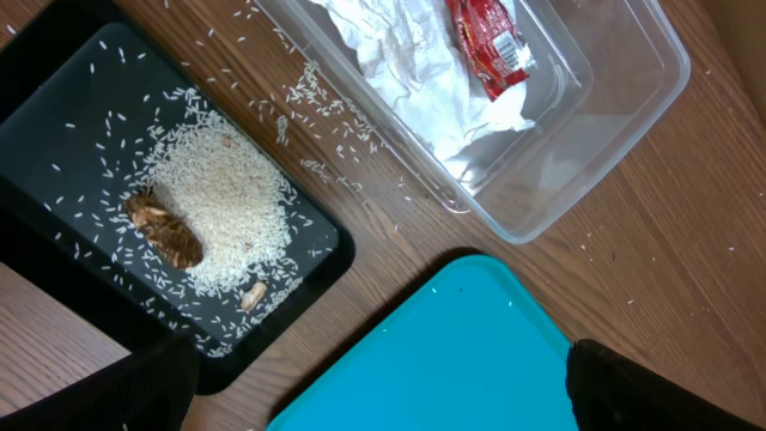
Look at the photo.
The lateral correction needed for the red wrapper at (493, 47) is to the right.
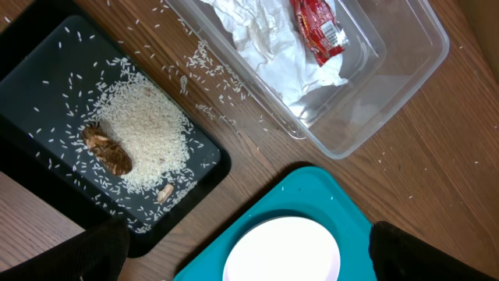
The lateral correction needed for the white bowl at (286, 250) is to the right.
